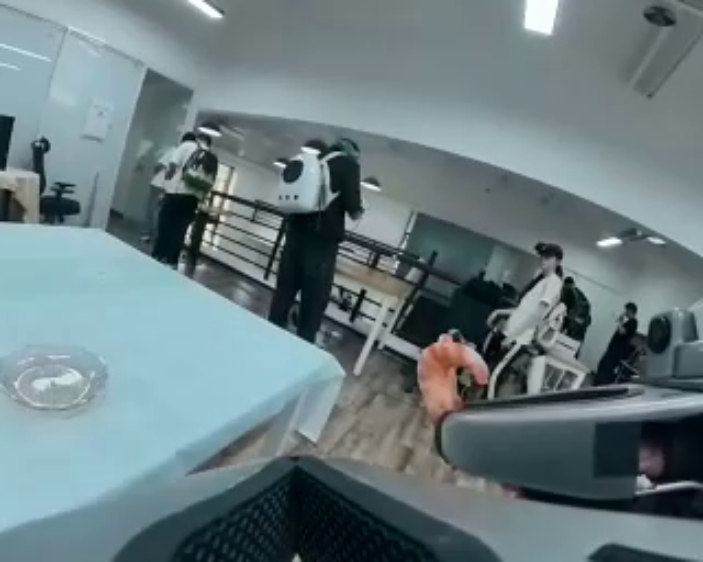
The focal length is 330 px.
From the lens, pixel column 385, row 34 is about 131.1 in away.
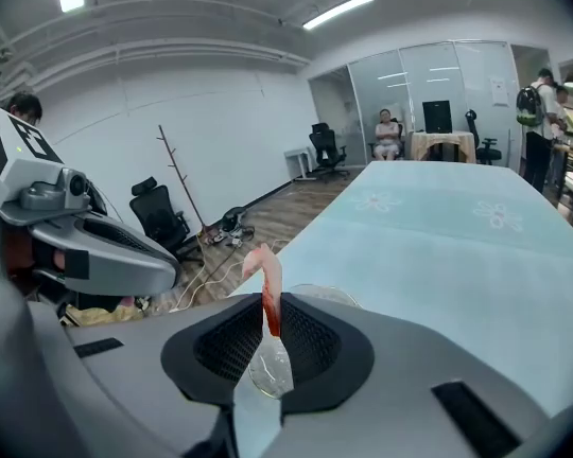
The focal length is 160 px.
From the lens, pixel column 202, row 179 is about 83.4 in away.
